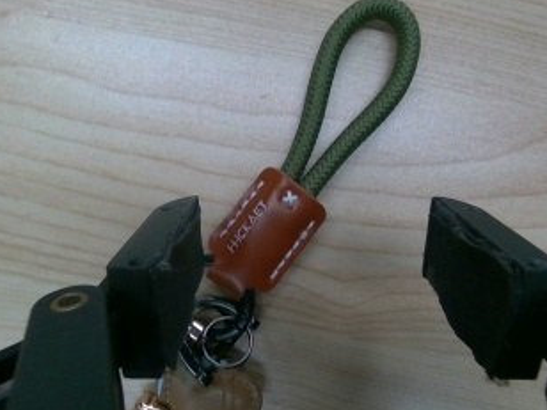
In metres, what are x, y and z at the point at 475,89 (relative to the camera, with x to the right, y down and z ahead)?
(0.067, -0.038, 0.126)

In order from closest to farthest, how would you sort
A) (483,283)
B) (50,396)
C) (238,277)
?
(50,396) < (483,283) < (238,277)

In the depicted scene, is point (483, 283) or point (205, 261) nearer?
point (483, 283)

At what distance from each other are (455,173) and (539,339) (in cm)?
7.1

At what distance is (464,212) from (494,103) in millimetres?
62

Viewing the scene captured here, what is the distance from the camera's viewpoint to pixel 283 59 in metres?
0.126

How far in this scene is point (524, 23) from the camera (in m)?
0.125

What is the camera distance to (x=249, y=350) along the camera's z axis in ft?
0.395

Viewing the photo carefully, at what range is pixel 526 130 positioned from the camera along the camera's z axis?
126 mm

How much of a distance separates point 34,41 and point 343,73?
101 millimetres

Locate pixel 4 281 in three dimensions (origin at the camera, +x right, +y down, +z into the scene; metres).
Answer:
(-0.088, 0.025, 0.129)

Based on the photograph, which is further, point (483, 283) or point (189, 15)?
point (189, 15)

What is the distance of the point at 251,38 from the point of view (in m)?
0.126

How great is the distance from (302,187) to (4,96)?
0.333ft

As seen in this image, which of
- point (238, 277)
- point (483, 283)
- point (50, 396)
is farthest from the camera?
point (238, 277)

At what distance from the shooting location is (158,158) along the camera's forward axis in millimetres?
127

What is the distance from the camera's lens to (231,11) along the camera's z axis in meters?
0.125

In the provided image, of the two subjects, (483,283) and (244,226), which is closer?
(483,283)

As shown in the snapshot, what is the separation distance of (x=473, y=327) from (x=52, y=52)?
0.470ft

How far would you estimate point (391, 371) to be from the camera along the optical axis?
0.129 meters

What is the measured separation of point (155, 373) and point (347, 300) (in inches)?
2.86

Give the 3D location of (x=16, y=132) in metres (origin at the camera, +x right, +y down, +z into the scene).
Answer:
(-0.084, -0.024, 0.127)

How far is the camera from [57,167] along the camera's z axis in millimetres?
127
